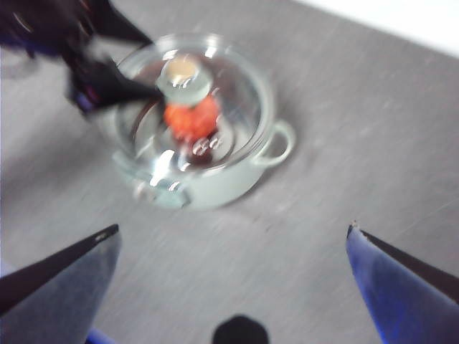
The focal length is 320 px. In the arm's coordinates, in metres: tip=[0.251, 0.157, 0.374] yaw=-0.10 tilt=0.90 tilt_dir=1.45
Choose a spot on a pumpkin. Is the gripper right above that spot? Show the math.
Pumpkin: pixel (192, 120)
Where the gripper would land: (222, 321)
Gap right in the picture ≈ -0.053 m
Gap up in the picture ≈ 0.248 m
Picture right, in the arm's axes = (cos(yaw), sin(yaw)) = (cos(-0.10), sin(-0.10)) = (0.995, -0.100)
Picture up, in the arm's axes = (-sin(yaw), cos(yaw)) = (0.100, 0.995)
Move = gap right × picture right + gap up × picture up = -0.053 × (0.995, -0.100) + 0.248 × (0.100, 0.995) = (-0.028, 0.252) m
Target = tip + move = (0.251, 0.157) + (-0.028, 0.252) = (0.223, 0.409) m
Distance to move = √((-0.028)² + 0.252²) = 0.254 m
Lined up (within 0.02 m)? 0.254 ≥ 0.02, so no
